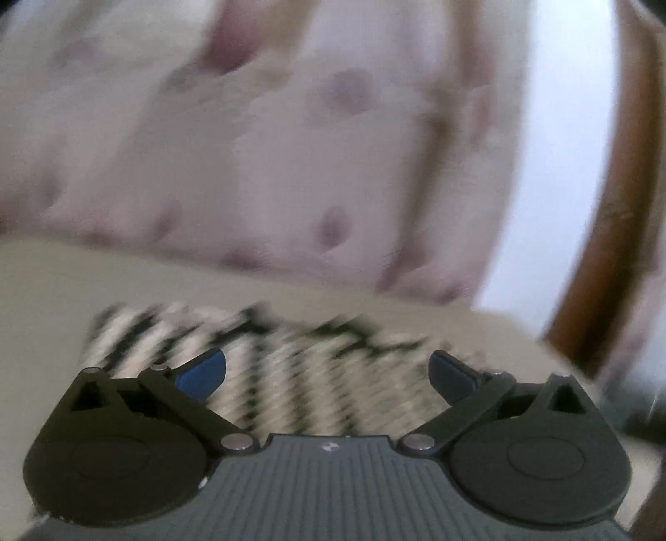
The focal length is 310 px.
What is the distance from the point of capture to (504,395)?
0.076 meters

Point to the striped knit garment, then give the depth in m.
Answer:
[267,366], 0.292 m

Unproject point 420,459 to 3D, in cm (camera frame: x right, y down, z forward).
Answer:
(1.8, 3.7, 5.4)

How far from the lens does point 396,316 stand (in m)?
0.508

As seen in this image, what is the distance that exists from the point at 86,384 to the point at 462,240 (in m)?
0.599

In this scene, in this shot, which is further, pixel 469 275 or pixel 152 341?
pixel 469 275

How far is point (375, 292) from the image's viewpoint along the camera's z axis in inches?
22.69

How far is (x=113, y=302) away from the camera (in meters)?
0.313

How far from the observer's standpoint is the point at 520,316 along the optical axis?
0.743 meters

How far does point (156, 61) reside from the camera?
0.333m

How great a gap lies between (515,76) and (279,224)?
54.4cm

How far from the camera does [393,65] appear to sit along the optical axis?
41.8 centimetres

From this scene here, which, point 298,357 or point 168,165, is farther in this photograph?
point 168,165

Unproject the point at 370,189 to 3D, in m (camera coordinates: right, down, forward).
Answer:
(0.065, -0.148, 0.502)

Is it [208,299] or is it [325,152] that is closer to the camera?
[208,299]

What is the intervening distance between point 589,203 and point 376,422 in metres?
0.896

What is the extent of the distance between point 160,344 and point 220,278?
0.638 feet

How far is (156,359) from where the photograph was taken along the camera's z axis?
24.6 centimetres
